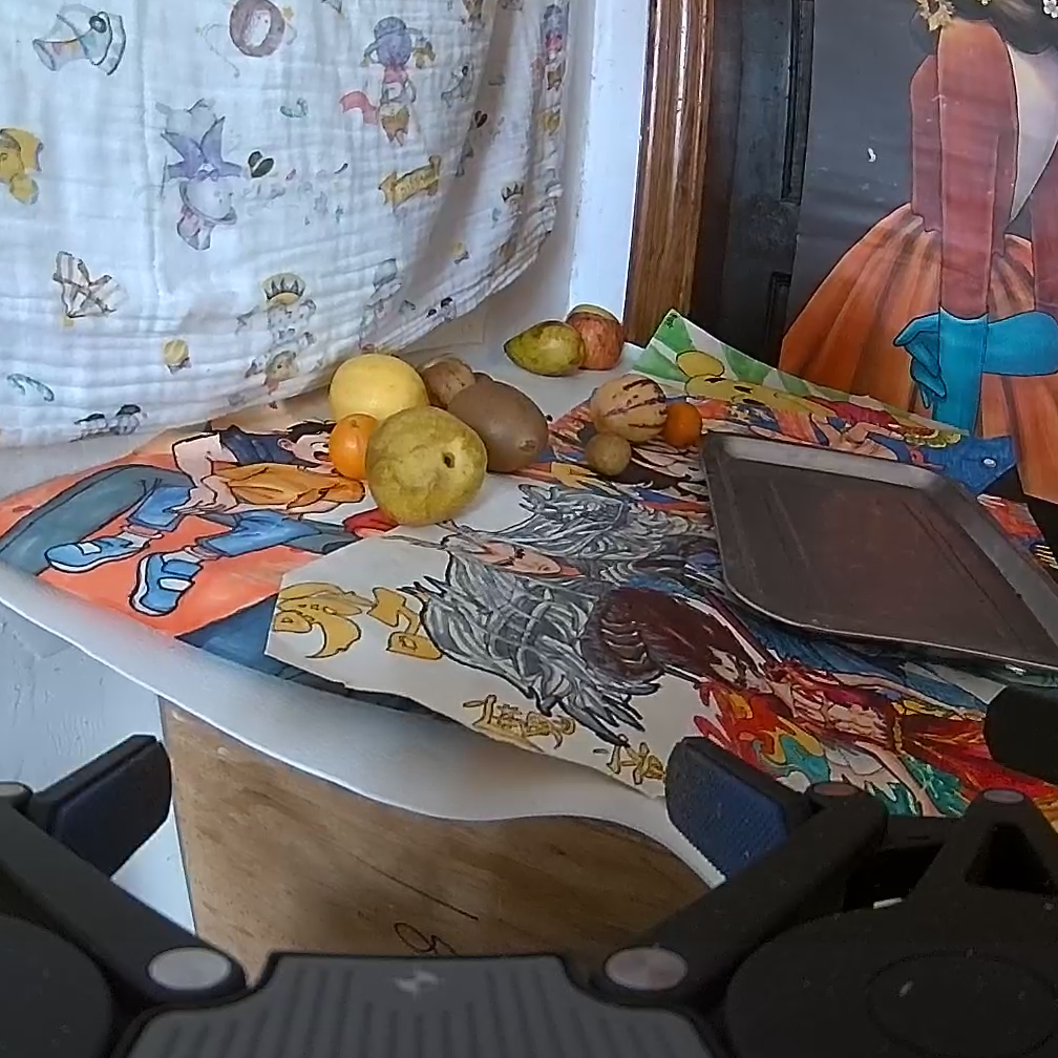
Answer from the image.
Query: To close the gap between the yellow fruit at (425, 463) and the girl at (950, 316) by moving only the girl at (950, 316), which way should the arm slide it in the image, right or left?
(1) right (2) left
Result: (2) left
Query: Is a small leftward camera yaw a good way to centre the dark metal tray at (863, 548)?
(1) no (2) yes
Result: (1) no
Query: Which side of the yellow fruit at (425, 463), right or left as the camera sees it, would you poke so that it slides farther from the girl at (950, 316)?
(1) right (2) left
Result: (1) right
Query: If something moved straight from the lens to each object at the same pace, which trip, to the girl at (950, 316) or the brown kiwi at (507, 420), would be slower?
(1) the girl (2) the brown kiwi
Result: (1) the girl
